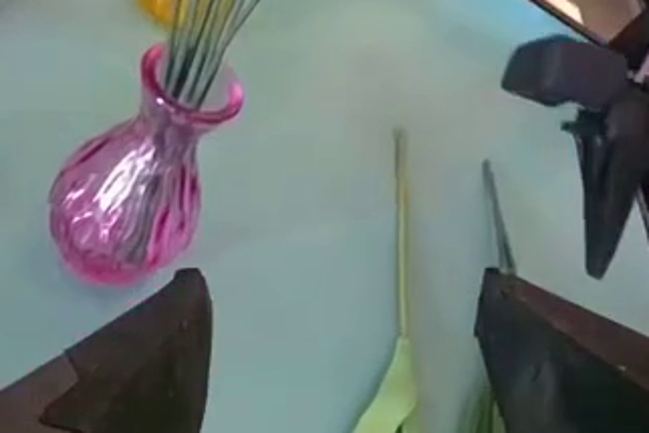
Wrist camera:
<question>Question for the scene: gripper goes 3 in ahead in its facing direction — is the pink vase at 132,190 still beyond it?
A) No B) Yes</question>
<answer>B</answer>
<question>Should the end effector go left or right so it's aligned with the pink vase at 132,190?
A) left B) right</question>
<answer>A</answer>
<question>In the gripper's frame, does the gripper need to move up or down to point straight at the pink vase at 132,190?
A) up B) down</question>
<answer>B</answer>
